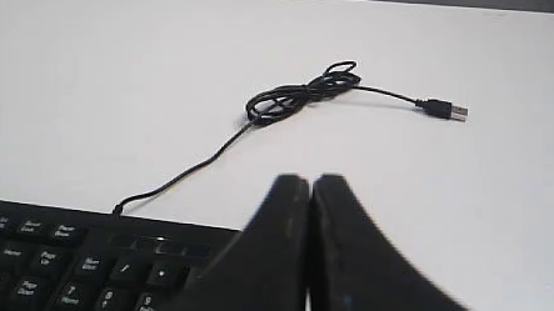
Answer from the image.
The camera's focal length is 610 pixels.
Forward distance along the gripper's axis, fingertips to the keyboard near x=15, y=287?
Approximately 0.154 meters.

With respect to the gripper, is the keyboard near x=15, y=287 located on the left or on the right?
Left.

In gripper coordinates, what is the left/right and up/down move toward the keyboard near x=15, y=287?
Left by 0.141 meters, then down by 0.131 meters.

